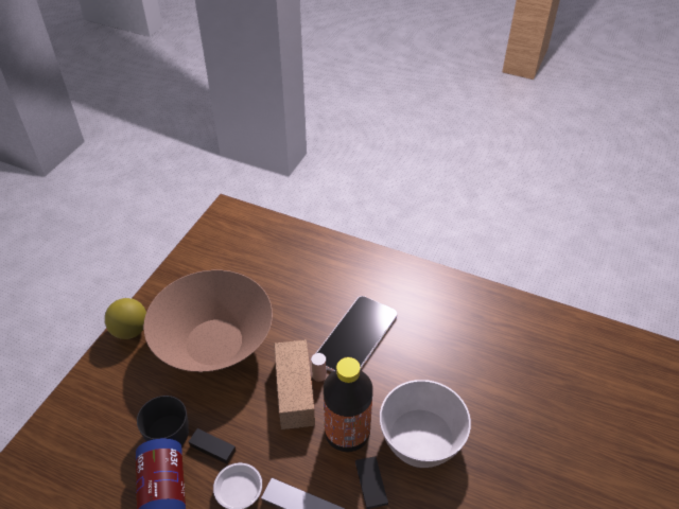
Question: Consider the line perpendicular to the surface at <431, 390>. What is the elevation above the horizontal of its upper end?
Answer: around 14°

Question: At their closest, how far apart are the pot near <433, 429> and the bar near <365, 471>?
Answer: around 2.4 centimetres

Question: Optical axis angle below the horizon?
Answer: around 47°

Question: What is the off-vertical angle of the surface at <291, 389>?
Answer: around 90°

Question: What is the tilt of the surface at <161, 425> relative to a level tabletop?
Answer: around 1°

